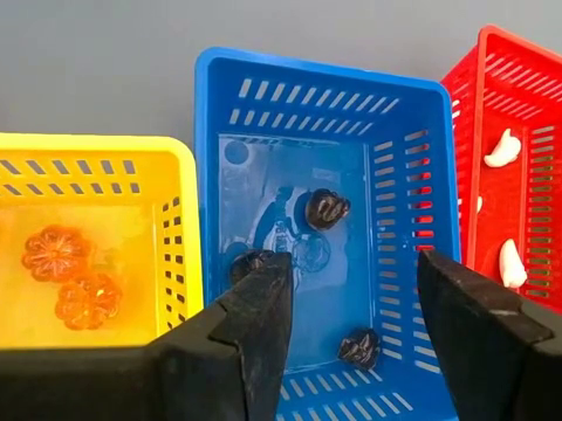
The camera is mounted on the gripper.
L/R offset to the red basket seen at 553,105 from the tips?
(1) left by 14.3 centimeters (2) right by 14.3 centimeters
(2) right by 14.3 centimeters

Exercise: find the lateral displacement from the fingertips to the blue basket seen at 319,211.
Left by 0.9 centimeters

Could you estimate how far the yellow basket seen at 14,158 is from the fingertips of the gripper?
(1) 20.2 centimeters (2) 6.0 centimeters (3) 11.0 centimeters
(3) 11.0 centimeters

Along the gripper's forward direction, how far do the fingertips have left to the blue basket seen at 319,211?
(1) 8.6 centimeters (2) 1.5 centimeters (3) 4.8 centimeters (4) 2.7 centimeters
(1) 8.6 centimeters

Give the along-axis distance from the fingertip plane to the red basket seen at 553,105.
(1) 32.7 centimeters (2) 15.8 centimeters
(2) 15.8 centimeters

Where is the red basket seen at 553,105 vertically relative to where my hand is pointing, in the wrist camera image?
(1) up by 3.4 centimeters (2) down by 3.4 centimeters
(1) up by 3.4 centimeters

